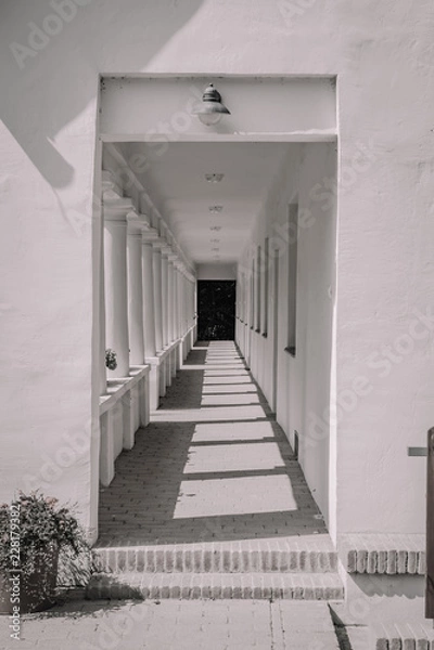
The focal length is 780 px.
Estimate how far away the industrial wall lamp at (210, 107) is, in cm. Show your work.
Opposite edges: (210, 83), (229, 115)
Actual size ~ 24.9 cm
Size in the image = sqrt((229 - 210)**2 + (115 - 83)**2) = 37 px
Distance from the camera = focal length * actual size / size in the image = 780 * 24.9 / 37 = 524.9 cm
